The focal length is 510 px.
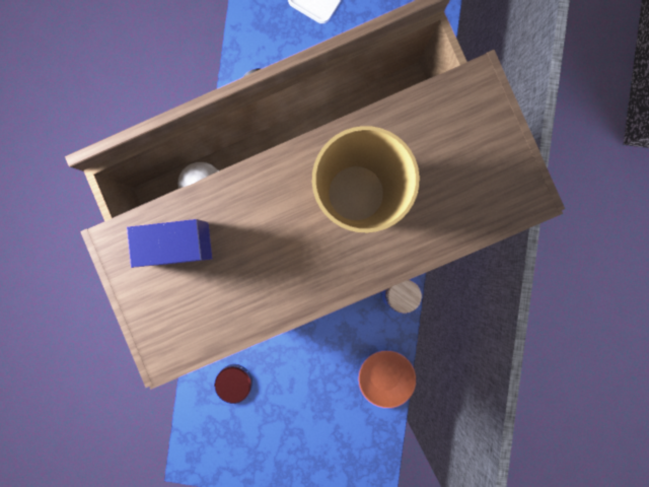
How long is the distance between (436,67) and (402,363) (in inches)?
28.73

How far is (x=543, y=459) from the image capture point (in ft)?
6.67

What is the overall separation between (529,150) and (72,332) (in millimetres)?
1999

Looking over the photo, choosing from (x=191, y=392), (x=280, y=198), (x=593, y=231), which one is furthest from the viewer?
(x=593, y=231)

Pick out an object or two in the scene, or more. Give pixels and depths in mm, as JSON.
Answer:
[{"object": "block", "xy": [168, 242], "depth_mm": 459}, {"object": "cup", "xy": [365, 179], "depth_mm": 508}, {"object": "jar", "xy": [403, 296], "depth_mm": 1081}, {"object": "can", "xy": [233, 384], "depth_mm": 1139}]

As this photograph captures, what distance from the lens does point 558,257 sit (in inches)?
80.50

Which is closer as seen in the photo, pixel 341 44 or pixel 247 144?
pixel 341 44

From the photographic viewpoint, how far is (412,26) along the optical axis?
0.55m

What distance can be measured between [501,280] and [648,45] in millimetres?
1419

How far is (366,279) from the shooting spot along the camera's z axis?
20.13 inches

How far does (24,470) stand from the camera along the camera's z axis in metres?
2.01

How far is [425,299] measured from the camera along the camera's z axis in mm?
1899

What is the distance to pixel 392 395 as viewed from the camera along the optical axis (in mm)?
1165

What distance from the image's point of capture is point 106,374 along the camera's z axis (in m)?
2.02

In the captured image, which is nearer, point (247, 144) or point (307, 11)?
point (247, 144)

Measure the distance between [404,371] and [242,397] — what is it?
372 millimetres

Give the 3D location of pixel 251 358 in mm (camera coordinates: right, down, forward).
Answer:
(-170, 269, 1175)

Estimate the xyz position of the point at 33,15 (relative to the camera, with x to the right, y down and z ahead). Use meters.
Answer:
(-1.205, -0.945, 2.031)
